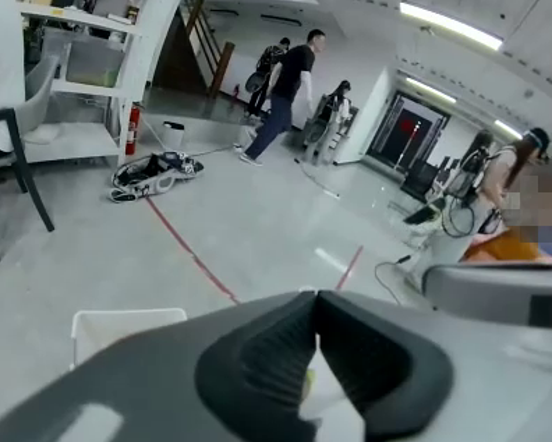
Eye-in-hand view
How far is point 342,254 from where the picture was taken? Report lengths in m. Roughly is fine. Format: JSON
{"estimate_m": 1.6}

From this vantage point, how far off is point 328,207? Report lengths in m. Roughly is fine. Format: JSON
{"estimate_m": 2.3}

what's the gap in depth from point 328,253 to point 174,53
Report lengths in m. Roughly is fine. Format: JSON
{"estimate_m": 1.9}

